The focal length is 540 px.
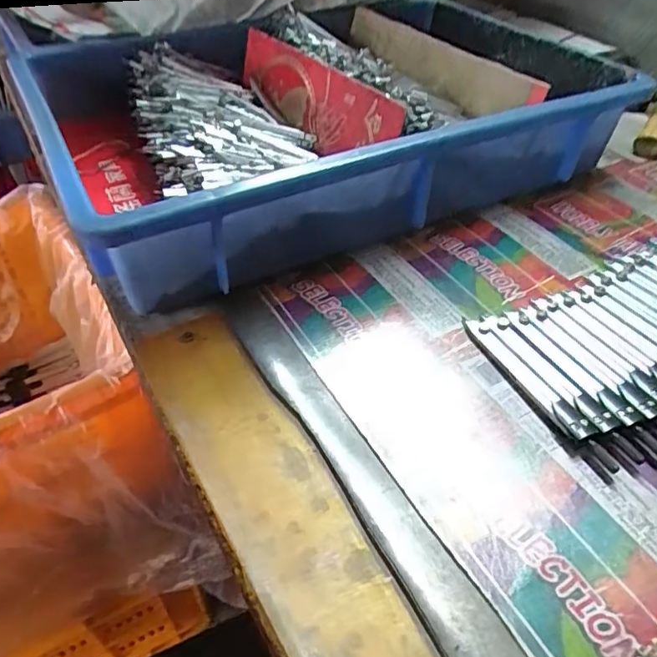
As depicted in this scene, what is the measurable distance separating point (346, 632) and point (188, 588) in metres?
0.452

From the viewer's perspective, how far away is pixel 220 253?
31.5 centimetres

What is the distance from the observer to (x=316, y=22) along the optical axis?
49.0 cm

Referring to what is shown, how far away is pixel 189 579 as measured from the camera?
582 mm

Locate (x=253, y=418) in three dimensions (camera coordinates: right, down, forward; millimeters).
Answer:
(-39, 46, 277)

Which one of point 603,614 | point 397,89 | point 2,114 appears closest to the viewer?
point 603,614

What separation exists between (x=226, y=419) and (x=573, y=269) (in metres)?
0.254

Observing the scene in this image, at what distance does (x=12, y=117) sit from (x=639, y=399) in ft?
2.611

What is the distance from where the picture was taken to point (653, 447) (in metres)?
0.265

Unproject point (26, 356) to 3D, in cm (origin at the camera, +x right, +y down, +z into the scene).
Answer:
(-43.2, 3.9, 76.1)

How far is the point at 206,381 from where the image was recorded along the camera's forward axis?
11.60 inches

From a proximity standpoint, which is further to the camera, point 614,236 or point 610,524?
point 614,236

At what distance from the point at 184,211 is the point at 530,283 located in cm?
22.7

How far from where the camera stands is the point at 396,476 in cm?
25.3

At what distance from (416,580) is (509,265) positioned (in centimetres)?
23.2

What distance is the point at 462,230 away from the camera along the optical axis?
0.398m

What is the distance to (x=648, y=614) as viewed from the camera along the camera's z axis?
215 mm

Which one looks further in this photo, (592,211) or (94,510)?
(94,510)

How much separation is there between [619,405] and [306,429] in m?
0.159

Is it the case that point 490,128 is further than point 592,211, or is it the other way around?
point 592,211

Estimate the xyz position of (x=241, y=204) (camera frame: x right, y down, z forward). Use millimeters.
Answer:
(-46, -66, 286)

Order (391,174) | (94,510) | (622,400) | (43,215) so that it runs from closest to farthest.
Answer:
(622,400) → (391,174) → (94,510) → (43,215)

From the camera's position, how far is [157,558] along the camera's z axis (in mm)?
572
